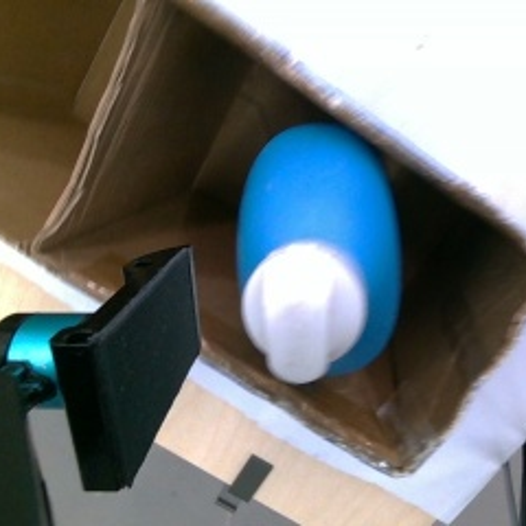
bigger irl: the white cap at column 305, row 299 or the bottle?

bottle

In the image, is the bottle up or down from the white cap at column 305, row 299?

up

